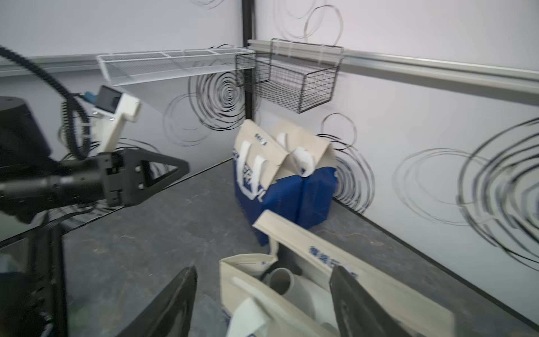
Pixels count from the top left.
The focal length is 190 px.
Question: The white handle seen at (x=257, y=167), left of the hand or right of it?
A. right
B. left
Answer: B.

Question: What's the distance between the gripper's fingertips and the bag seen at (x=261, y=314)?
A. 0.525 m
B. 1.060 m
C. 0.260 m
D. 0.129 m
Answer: D.

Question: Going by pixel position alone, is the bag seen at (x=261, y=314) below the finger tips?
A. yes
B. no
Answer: A.

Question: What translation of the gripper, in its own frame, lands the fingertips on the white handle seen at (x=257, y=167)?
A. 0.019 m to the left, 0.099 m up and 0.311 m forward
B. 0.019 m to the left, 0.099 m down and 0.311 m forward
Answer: B.

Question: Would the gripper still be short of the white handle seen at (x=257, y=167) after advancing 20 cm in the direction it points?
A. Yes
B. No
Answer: A.

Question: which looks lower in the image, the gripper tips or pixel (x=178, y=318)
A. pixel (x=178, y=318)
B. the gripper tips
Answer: A.

